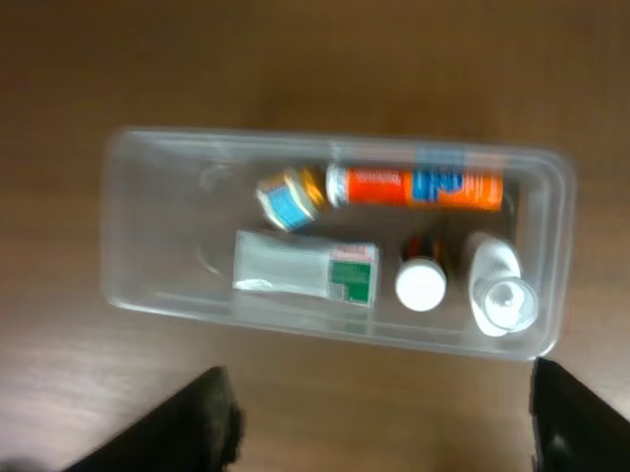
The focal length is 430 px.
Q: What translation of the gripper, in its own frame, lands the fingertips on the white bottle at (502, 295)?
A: Right by 7.9 centimetres, down by 6.4 centimetres and forward by 13.8 centimetres.
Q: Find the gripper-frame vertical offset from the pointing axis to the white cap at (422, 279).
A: Down by 6.3 centimetres.
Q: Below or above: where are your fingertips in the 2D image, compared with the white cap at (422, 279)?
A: Below.
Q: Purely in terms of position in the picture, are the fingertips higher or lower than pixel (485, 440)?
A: Higher.
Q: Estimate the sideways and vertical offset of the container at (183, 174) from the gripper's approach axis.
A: Left by 17.4 centimetres and down by 4.9 centimetres.
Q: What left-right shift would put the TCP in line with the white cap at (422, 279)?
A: Right by 3.4 centimetres.
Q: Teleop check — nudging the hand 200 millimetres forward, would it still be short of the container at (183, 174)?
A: Yes.
